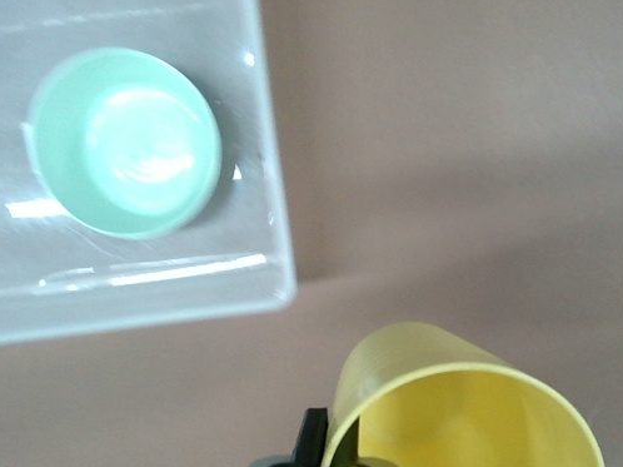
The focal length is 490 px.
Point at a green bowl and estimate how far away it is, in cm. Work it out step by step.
Location: (124, 135)
Edge pixels: (53, 70), (197, 215)
Size in pixels = sqrt((197 - 53)^2 + (215 - 70)^2) = 204 px
Actual size: about 13.5 cm
Distance = focal length * actual size / size in pixels = 490 * 13.5 / 204 = 32.4 cm
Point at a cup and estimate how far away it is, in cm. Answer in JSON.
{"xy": [438, 406], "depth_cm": 21.7}
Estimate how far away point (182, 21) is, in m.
0.342
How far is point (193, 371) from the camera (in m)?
0.390
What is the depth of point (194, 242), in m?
0.372
